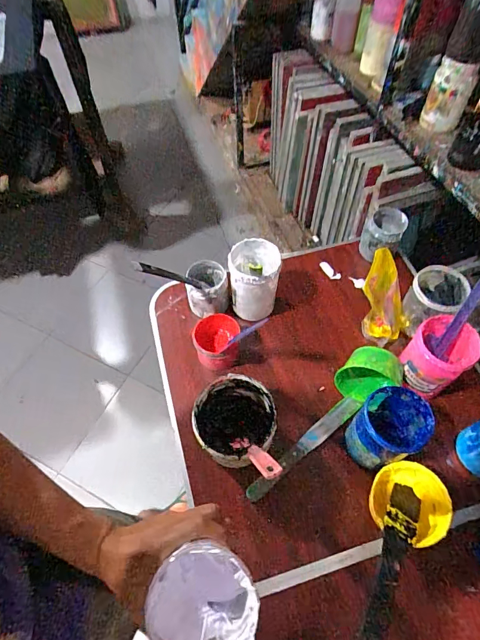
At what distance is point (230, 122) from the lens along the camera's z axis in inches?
90.94

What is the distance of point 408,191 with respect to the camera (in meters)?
1.160

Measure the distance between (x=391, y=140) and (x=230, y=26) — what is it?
869mm

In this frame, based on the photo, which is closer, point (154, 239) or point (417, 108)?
point (417, 108)

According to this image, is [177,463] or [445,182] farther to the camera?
[177,463]

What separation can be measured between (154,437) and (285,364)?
924mm

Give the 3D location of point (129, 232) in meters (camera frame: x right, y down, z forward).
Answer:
(-0.601, -0.474, 2.084)

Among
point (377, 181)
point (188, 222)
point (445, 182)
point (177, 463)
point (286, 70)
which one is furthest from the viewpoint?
point (188, 222)

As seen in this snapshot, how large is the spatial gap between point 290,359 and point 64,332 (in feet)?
4.120

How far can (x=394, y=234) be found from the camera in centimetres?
82.8

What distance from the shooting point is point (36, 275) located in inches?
68.43

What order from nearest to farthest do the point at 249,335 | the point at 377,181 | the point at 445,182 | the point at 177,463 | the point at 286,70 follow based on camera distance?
the point at 249,335, the point at 445,182, the point at 377,181, the point at 177,463, the point at 286,70

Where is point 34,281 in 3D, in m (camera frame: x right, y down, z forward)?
(-0.921, -0.172, 1.721)

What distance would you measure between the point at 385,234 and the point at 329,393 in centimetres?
37.0

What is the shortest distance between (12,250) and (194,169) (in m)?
0.955

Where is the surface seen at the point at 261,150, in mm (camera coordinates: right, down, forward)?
(134, -1046, 2366)

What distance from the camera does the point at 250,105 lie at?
2.102m

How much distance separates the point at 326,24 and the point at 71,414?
180.0cm

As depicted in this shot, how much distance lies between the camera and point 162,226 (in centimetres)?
204.9

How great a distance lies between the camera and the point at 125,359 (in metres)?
1.553

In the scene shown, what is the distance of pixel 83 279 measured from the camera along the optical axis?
176.3cm

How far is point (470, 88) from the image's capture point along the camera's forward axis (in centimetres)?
94.0

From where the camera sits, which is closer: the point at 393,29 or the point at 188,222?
the point at 393,29
